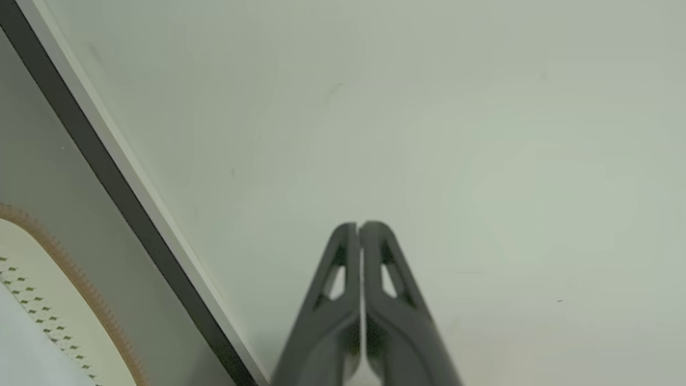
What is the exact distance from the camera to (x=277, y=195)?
668 millimetres

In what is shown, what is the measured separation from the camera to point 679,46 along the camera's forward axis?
50.4 cm

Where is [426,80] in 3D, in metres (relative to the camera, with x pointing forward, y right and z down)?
(0.558, 0.101, -0.134)

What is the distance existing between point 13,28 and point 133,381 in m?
0.45

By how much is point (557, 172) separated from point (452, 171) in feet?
0.44

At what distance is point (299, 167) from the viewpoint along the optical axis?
640 mm

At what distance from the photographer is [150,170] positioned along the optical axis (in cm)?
67.0

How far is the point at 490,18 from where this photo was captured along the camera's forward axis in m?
0.51

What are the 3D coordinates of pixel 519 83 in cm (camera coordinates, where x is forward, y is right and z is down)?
(54.7, 20.8, -12.9)

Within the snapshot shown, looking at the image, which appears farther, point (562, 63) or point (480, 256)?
point (480, 256)

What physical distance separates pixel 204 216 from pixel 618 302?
64.0 centimetres

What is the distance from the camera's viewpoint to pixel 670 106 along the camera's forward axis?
0.54 m

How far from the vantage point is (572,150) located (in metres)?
0.58

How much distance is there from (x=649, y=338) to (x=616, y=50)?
0.48m

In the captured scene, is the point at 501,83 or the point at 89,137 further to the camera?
the point at 89,137

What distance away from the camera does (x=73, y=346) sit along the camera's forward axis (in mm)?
468

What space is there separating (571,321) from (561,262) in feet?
0.41

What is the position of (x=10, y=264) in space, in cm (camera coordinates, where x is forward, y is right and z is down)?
(42.2, -30.1, 6.5)

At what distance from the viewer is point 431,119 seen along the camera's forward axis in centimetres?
58.3

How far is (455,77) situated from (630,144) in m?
0.23

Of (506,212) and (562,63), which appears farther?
(506,212)
